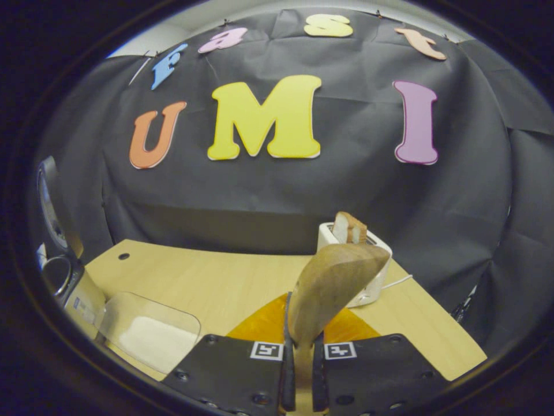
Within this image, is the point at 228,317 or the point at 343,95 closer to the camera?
the point at 228,317

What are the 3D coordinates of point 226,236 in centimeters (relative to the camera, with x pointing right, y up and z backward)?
(-18.1, -11.3, -63.7)

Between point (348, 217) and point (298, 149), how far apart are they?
259 mm

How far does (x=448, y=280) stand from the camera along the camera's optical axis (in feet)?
1.416

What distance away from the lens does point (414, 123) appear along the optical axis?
1.232 feet

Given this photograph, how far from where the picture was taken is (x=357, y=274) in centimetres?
6.5

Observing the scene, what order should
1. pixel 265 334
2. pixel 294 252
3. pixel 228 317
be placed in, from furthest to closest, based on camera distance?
pixel 294 252 > pixel 228 317 > pixel 265 334

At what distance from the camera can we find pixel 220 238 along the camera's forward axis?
2.117 ft

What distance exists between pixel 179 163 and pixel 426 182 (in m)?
0.841

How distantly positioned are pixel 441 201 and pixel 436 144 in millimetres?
217

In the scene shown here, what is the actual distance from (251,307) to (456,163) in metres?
0.775

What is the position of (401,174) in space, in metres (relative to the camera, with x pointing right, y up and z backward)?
(0.359, 0.115, -0.448)

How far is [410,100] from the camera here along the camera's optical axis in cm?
35.4

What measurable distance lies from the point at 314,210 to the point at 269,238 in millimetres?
185

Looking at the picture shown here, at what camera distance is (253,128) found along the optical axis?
1.729ft

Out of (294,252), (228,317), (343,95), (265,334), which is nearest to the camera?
(265,334)

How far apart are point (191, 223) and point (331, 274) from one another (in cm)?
67.0

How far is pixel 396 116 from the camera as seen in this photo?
389 millimetres

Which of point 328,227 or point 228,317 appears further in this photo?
point 328,227

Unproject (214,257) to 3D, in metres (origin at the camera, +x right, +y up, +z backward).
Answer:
(-0.229, -0.199, -0.619)

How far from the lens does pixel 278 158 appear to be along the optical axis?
0.531m

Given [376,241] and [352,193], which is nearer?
[376,241]

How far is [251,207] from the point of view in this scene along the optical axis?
57.9 cm
